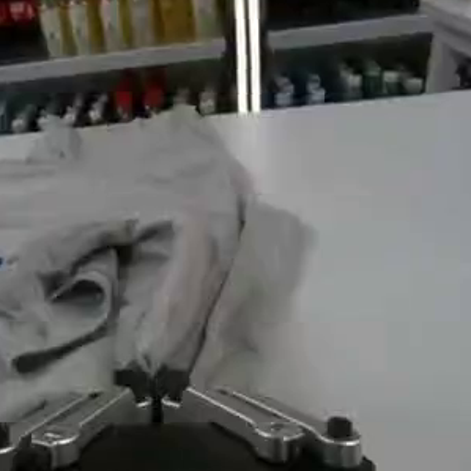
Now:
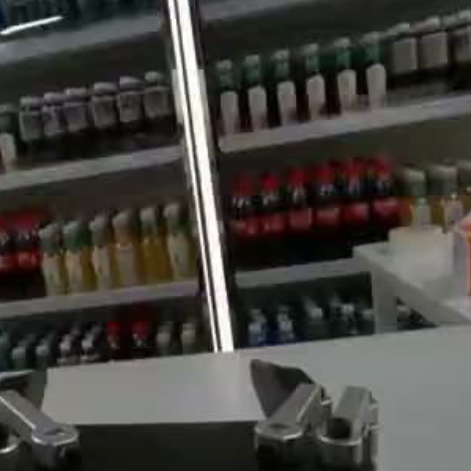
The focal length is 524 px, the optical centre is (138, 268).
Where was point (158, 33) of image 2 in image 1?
out of view
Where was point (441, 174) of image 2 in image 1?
out of view
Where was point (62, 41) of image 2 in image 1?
out of view
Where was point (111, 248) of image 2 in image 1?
out of view
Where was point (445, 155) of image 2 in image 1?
out of view
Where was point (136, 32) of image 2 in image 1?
out of view
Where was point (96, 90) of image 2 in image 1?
out of view
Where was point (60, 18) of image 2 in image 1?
out of view
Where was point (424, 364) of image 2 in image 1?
out of view
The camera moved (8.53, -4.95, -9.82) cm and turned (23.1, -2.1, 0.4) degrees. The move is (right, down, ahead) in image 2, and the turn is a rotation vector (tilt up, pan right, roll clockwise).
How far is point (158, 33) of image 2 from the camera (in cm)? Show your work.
Same point in image 1: out of view, so can't triangulate
Estimated depth ≈ 140.7 cm
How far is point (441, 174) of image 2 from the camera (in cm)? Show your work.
Same point in image 1: out of view, so can't triangulate
Estimated depth ≈ 129.4 cm
